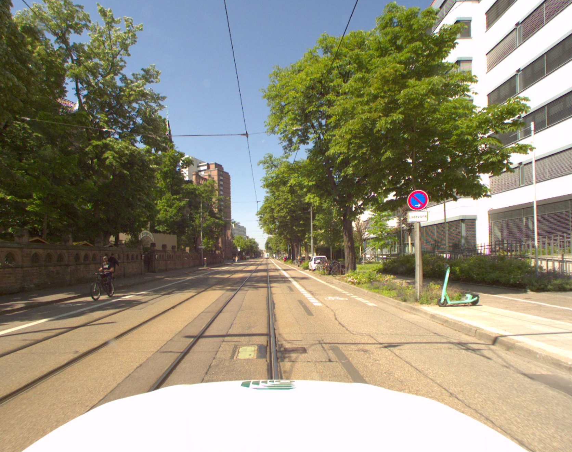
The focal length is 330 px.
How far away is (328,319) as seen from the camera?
25.7ft

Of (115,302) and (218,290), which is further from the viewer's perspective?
(218,290)

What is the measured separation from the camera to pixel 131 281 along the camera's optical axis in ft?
71.5

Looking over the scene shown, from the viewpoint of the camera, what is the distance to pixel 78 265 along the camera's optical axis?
18.4 metres

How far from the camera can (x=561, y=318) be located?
728 cm

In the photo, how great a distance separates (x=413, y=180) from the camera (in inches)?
455

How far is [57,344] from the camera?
5637mm

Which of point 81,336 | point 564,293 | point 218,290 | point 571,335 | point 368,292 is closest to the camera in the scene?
point 571,335

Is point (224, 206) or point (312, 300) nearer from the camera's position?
point (312, 300)

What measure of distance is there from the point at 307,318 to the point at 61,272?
1533cm

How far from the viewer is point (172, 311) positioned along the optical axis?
907cm

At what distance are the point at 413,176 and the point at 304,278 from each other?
1188 cm

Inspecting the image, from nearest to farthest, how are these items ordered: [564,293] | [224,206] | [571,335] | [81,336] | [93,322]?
[571,335], [81,336], [93,322], [564,293], [224,206]

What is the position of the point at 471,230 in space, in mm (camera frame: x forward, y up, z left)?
(27285, -472, -14480)

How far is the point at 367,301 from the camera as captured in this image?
36.3 ft

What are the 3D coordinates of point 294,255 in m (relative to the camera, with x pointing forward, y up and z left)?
(61.72, -5.57, -1.37)

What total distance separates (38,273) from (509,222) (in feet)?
95.8

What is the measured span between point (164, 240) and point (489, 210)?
35703 mm

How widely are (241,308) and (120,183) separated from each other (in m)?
24.5

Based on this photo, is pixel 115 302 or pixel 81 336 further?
pixel 115 302

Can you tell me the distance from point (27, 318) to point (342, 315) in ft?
28.6

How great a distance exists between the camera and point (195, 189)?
2425 inches

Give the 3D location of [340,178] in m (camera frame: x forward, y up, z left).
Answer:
(17.92, 2.42, -2.78)
